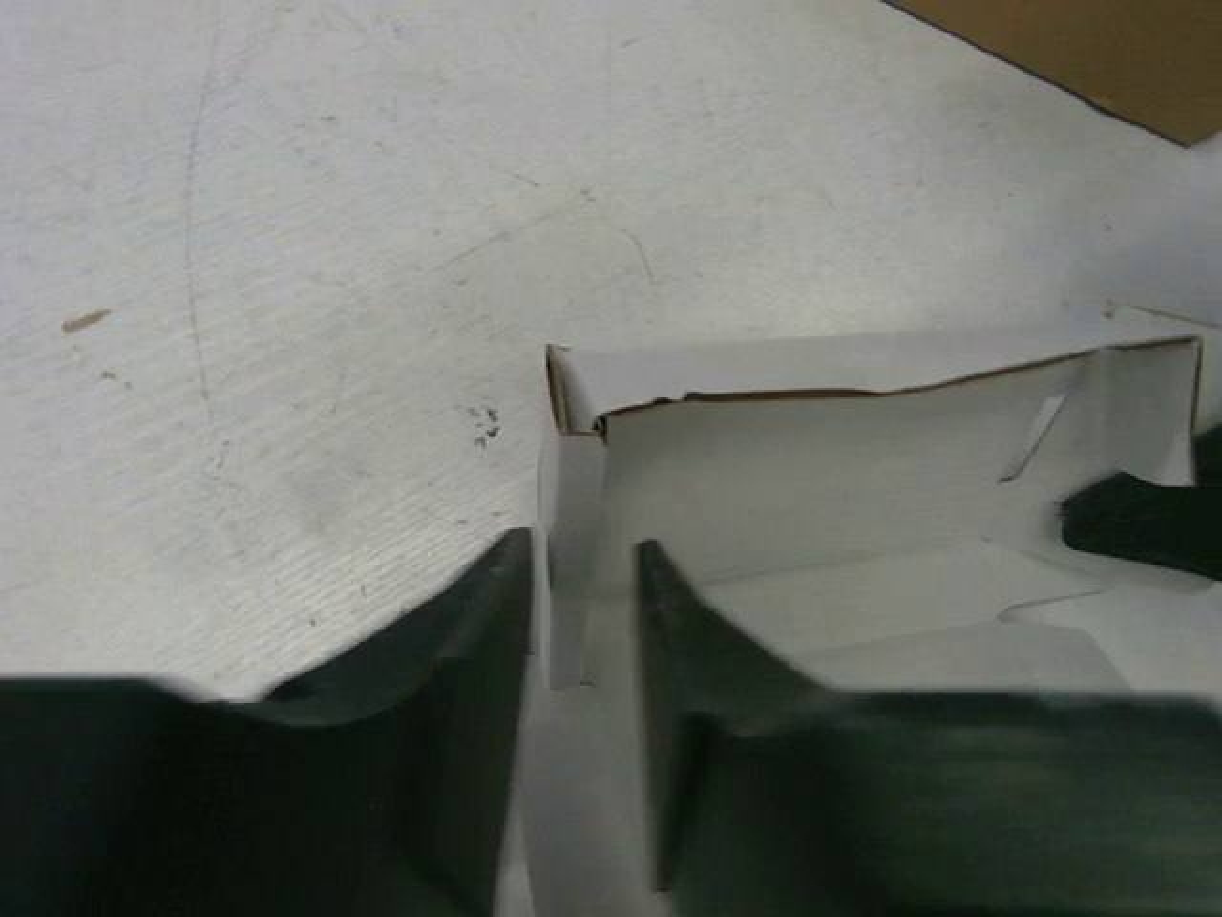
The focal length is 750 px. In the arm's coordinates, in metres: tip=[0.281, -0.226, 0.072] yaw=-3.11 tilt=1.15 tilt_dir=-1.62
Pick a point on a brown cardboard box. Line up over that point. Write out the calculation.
Brown cardboard box: pixel (1142, 58)
Going straight down, the gripper lands at: (560, 577)
Offset right in the picture ~ 0.193 m
Offset up in the picture ~ 0.178 m
Picture right, in the arm's axes = (cos(yaw), sin(yaw)) = (cos(-3.11), sin(-3.11)) = (-1.000, -0.032)
Picture up, in the arm's axes = (-sin(yaw), cos(yaw)) = (0.032, -1.000)
Move = offset right * picture right + offset up * picture up = 0.193 * (-1.000, -0.032) + 0.178 * (0.032, -1.000) = (-0.187, -0.184) m
Goal = tip + move = (0.281, -0.226) + (-0.187, -0.184) = (0.094, -0.410) m
Distance to move = sqrt((-0.187)**2 + (-0.184)**2) = 0.262 m
Lined up before the move (within 0.02 m)? 0.262 >= 0.02, so no
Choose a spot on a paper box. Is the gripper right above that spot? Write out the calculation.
Paper box: pixel (854, 491)
Going straight down, the gripper lands at: (560, 577)
Offset right in the picture ~ 0.080 m
Offset up in the picture ~ 0.024 m
Picture right, in the arm's axes = (cos(yaw), sin(yaw)) = (cos(-3.11), sin(-3.11)) = (-1.000, -0.032)
Picture up, in the arm's axes = (-sin(yaw), cos(yaw)) = (0.032, -1.000)
Move = offset right * picture right + offset up * picture up = 0.080 * (-1.000, -0.032) + 0.024 * (0.032, -1.000) = (-0.079, -0.027) m
Goal = tip + move = (0.281, -0.226) + (-0.079, -0.027) = (0.202, -0.253) m
Distance to move = sqrt((-0.079)**2 + (-0.027)**2) = 0.083 m
Lined up (within 0.02 m)? 0.083 >= 0.02, so no
